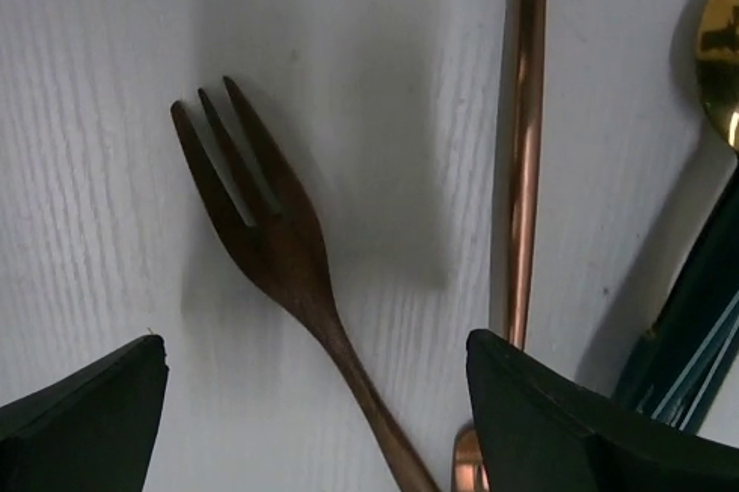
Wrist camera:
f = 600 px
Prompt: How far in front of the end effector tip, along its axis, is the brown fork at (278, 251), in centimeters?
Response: 2.0

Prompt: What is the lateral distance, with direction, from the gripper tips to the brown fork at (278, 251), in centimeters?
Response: 0.9 left

